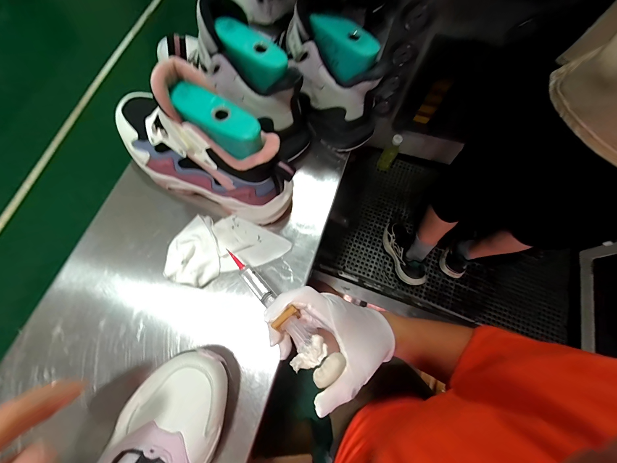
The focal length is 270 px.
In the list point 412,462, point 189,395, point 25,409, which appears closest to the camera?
point 25,409

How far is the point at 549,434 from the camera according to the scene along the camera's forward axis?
17.8cm

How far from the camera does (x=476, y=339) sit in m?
0.348

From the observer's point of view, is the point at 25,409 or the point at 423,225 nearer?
the point at 25,409

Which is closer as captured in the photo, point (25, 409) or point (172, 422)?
point (25, 409)

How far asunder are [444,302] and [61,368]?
3.774 ft

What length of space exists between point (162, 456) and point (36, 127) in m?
0.918

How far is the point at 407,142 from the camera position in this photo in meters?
1.164

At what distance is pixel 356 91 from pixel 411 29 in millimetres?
644

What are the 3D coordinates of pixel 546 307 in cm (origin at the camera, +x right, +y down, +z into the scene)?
(95.0, 30.3, 107.9)

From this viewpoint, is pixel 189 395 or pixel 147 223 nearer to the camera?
pixel 189 395

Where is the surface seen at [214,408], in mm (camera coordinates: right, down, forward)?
(-87, 163, 249)

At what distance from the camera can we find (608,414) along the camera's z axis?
16.3cm

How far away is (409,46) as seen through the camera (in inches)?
31.48

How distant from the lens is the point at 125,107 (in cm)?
34.1

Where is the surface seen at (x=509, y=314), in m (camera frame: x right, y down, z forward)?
(0.795, 0.327, 1.069)

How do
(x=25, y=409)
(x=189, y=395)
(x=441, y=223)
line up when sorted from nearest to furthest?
(x=25, y=409), (x=189, y=395), (x=441, y=223)

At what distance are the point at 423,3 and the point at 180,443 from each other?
3.214ft

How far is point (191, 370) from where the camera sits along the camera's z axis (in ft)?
0.837

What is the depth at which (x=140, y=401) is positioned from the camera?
25.0 cm

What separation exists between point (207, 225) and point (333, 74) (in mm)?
241

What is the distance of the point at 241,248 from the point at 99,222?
0.656ft

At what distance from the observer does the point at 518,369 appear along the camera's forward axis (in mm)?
226
